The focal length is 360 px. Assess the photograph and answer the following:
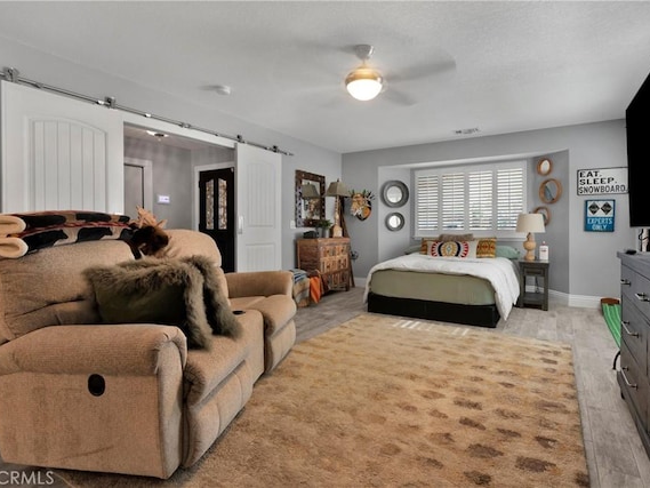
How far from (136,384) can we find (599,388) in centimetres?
276

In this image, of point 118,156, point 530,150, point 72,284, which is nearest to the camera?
point 72,284

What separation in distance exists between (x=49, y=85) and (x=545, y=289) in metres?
5.60

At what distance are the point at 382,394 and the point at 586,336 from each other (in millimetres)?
2523

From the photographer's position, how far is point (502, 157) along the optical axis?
5301mm

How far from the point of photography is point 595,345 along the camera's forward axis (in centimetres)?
318

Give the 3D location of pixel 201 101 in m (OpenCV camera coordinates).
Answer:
(-1.34, -1.56, 3.95)

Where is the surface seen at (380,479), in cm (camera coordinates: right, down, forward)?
(24, 100, 151)

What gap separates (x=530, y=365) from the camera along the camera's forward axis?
2743 mm

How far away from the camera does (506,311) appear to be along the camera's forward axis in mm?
3776

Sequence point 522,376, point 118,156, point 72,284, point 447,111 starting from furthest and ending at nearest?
point 447,111, point 118,156, point 522,376, point 72,284

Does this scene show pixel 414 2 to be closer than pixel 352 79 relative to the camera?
Yes

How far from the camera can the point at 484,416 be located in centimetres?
200

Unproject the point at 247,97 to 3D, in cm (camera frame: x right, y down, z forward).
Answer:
(-82, -155, 383)

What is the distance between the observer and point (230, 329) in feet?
6.19

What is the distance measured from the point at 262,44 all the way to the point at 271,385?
96.9 inches

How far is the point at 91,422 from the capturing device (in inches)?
57.2

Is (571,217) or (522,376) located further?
(571,217)

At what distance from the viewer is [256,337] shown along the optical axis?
225cm

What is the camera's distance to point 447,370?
2.64 meters

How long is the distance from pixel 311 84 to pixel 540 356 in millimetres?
3171

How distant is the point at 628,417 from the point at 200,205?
5.64 meters
